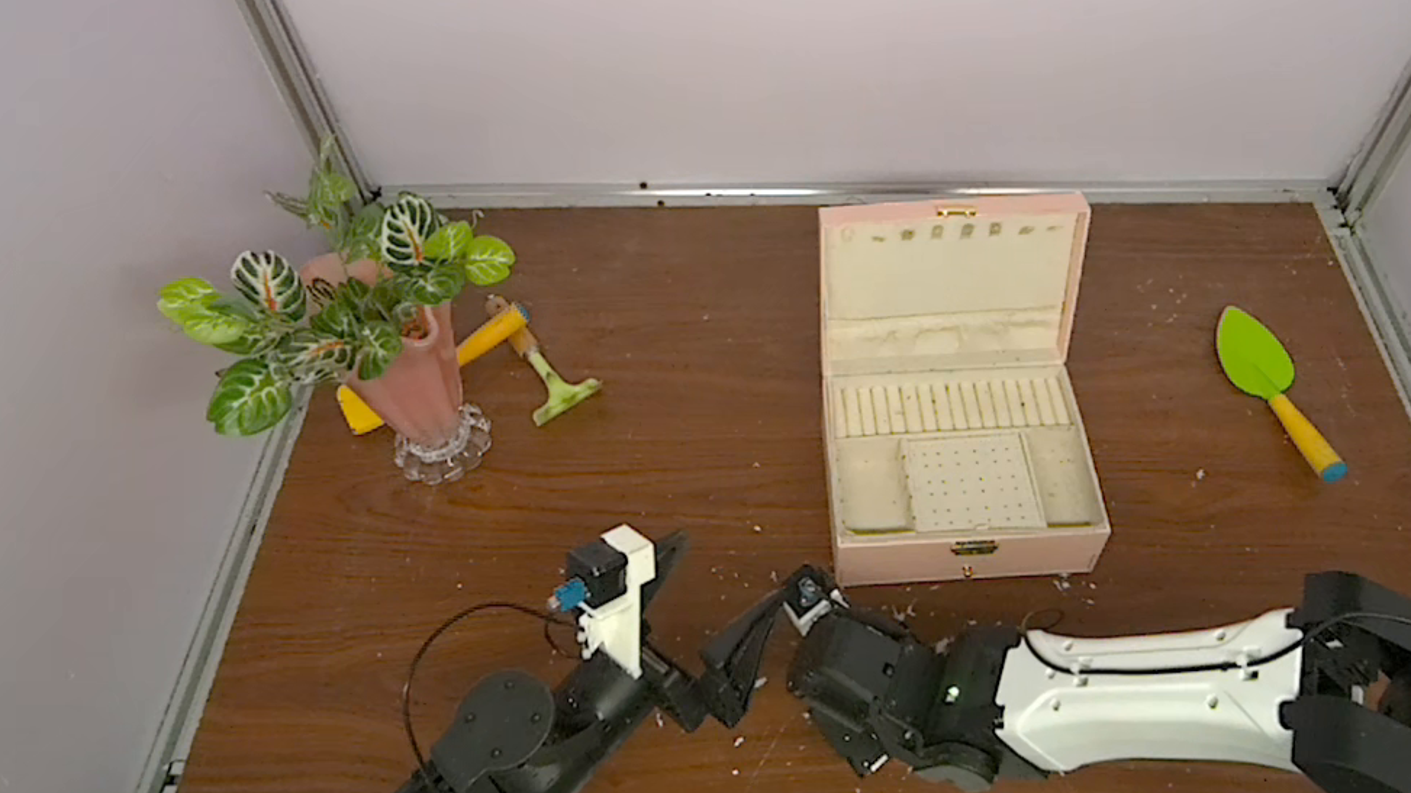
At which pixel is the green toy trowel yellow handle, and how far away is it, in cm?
(1252, 355), 109.1 cm
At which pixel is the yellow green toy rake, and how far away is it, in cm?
(561, 395), 105.3 cm
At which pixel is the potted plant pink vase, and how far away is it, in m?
(370, 310), 0.874 m
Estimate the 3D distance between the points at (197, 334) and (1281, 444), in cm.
95.1
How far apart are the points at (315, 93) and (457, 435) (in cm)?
42.8
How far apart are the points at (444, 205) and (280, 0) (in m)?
0.298
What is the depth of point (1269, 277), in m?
1.166
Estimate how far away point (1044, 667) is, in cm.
58.6
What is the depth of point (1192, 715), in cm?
50.4
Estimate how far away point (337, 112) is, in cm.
119.3
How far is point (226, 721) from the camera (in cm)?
87.1
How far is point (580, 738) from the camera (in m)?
0.662
